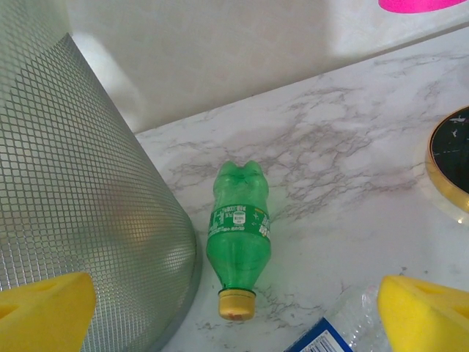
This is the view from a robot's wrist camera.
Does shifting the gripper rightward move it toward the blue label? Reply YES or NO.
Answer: YES
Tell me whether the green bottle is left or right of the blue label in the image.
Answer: left
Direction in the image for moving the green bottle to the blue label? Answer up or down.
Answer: down
